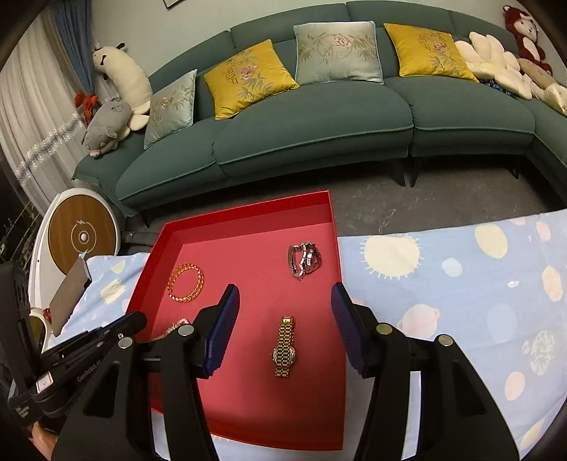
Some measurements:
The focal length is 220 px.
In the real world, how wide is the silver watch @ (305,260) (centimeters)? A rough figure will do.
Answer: 4 cm
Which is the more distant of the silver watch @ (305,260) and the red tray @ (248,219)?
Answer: The red tray
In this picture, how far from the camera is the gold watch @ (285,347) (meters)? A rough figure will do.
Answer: 0.17 m
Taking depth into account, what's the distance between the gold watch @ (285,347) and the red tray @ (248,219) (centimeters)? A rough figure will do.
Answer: 16 cm
